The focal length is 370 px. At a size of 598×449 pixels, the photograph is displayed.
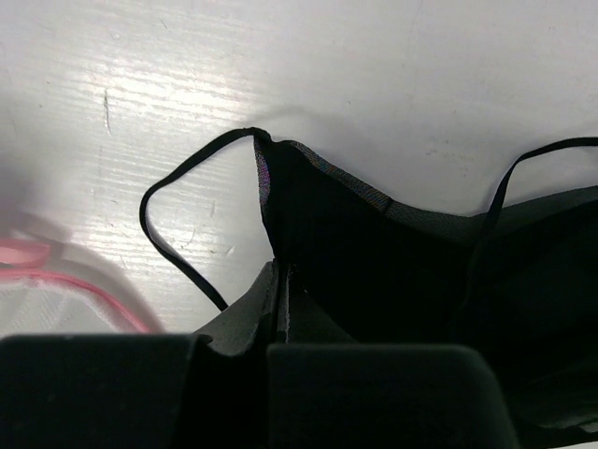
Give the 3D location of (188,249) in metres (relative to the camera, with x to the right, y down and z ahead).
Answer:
(-0.058, 0.012, 0.193)

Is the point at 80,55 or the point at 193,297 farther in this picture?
the point at 193,297

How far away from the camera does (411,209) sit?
19.6 cm

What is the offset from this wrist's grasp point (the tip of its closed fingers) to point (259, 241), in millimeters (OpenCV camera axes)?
(-14, -10, 45)

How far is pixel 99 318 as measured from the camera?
183mm

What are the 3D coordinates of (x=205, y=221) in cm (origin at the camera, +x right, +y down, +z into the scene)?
(-4.8, -0.3, 19.0)

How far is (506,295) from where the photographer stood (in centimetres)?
20.0

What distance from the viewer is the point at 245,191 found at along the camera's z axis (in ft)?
0.614

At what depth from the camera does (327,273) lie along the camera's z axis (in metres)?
0.184

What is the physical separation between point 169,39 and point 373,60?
0.096 m

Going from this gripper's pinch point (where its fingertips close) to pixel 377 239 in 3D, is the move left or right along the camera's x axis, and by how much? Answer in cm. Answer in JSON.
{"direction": "right", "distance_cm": 4.6}

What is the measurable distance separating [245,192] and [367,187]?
0.208ft

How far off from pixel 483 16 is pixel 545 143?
73mm

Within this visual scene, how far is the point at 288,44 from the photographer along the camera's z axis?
6.75 inches

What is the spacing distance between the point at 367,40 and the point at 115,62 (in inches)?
4.68

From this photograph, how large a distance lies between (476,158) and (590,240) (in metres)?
0.077

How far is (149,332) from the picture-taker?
20.1 centimetres

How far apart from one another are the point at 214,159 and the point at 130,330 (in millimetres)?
101

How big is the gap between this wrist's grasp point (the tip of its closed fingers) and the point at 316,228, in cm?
3.5

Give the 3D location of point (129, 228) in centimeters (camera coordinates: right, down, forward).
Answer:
(-8.7, 0.1, 18.8)

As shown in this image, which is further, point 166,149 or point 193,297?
point 193,297

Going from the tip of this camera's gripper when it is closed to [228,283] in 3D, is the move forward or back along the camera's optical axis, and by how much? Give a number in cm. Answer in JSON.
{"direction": "forward", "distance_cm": 5.0}

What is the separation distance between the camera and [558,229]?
7.75 inches

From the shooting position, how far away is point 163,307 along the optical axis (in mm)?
200
